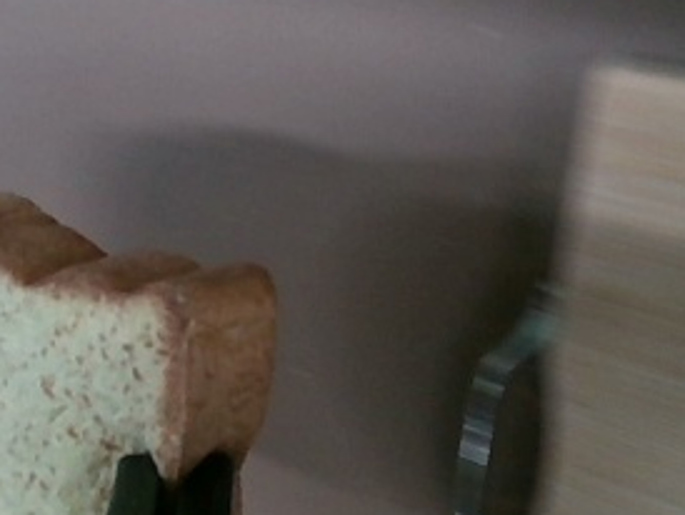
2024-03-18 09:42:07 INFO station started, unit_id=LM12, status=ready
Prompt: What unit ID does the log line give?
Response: The unit ID in the log line is LM12.

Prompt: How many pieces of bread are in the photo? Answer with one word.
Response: One

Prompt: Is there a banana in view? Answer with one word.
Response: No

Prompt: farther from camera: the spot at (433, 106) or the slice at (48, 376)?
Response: The spot at (433, 106)

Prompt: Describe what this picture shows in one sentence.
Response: Dark gripper tips are at a piece of bread with a brown crust above a plain greyish surface, with a blurry light wood-coloured object and a shiny curved handle-like part on the right.

